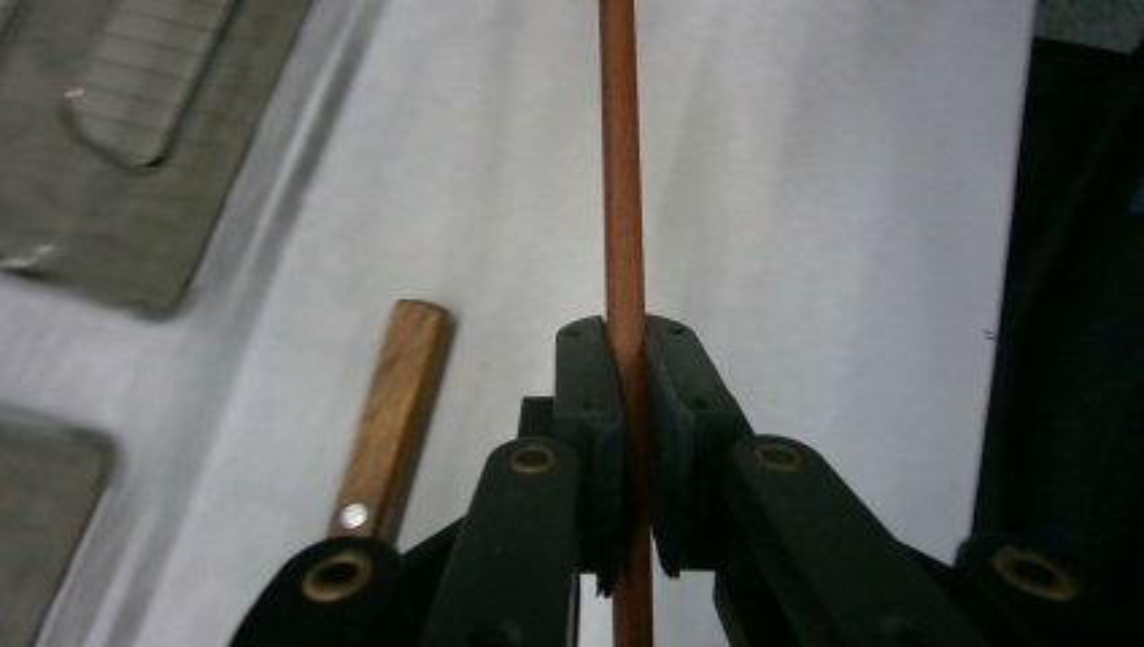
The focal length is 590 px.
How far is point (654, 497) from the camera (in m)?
0.086
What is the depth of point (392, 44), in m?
0.202
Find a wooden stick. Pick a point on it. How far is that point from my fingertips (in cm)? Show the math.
Where the fingertips would meet: pixel (621, 363), depth ≈ 11.4 cm
Wooden stick: pixel (406, 376), depth ≈ 16.4 cm
Forward = object depth − fingertip depth = 16.4 − 11.4 = 5.0 cm
Right of the fingertips ≈ -5.6 cm
Down from the fingertips ≈ 0.7 cm
Distance = √(forward² + right² + down²) = √(5.0² + (-5.6)² + 0.7²) = 7.5 cm
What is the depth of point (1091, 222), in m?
0.214
